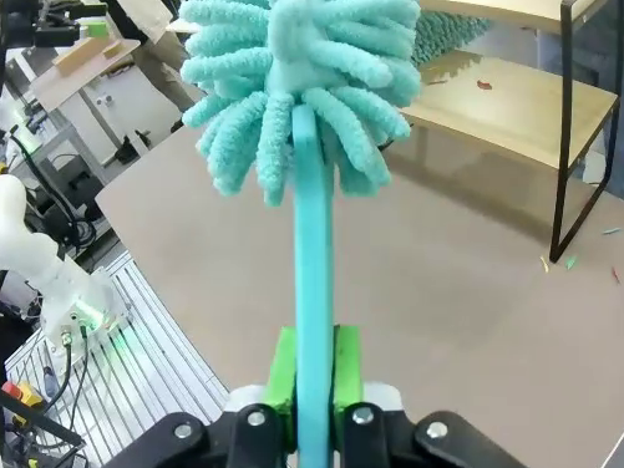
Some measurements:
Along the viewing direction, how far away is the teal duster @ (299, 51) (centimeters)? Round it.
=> about 11 cm
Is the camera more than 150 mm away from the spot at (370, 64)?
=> no
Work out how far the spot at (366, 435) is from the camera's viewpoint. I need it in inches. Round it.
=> about 4 in
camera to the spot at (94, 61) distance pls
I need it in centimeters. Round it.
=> about 226 cm
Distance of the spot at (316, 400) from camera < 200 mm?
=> yes
